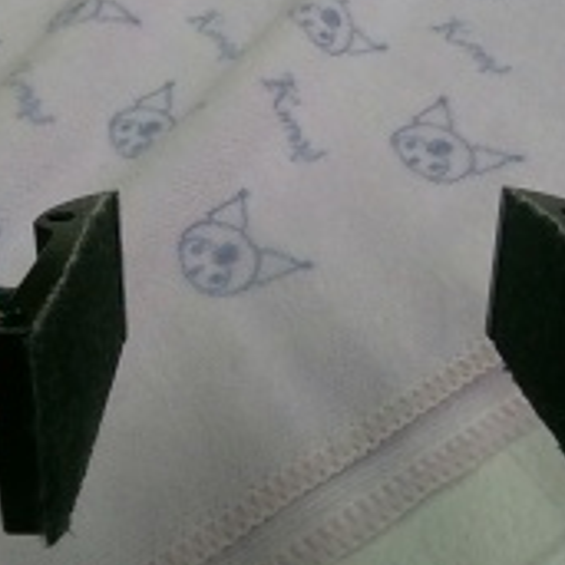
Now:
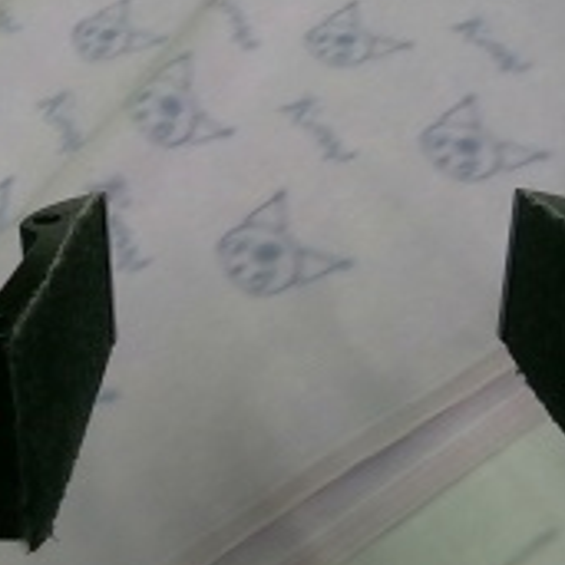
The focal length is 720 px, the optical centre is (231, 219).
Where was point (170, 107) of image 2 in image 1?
[330, 19]
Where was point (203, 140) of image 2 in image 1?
[360, 52]
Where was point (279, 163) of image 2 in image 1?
[437, 73]
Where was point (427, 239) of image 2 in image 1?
out of view
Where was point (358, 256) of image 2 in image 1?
[527, 152]
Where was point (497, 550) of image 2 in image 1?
out of view
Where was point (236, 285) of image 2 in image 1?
[413, 174]
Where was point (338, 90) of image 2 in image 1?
[484, 14]
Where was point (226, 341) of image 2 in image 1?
[411, 221]
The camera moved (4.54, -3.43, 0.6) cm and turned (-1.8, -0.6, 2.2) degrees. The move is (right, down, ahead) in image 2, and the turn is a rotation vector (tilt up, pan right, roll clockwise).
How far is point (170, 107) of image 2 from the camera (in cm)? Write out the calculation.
Match in image 1: (330, 19)
Lens distortion: small
Corrected for the turn = (330, 19) rotated by (1.8, 0.6, -2.2) degrees = (330, -10)
Shift in x = 330 - 170 = 160 px
Pixels from centre = 330 - 231 = 99 px
Depth = (focal length * move right - pixels from centre * move ahead) / shift = (720 * 4.54 - 99 * 0.6) / 160 = (3268.8 - 59.4) / 160 = 3209.4 / 160 = 20.1 cm
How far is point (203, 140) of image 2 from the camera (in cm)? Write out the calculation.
Match in image 1: (360, 52)
Lens distortion: small
Corrected for the turn = (360, 52) rotated by (1.8, 0.6, -2.2) degrees = (362, 23)
Shift in x = 362 - 203 = 159 px
Pixels from centre = 362 - 231 = 131 px
Depth = (focal length * move right - pixels from centre * move ahead) / shift = (720 * 4.54 - 131 * 0.6) / 159 = (3268.8 - 78.6) / 159 = 3190.2 / 159 = 20.1 cm
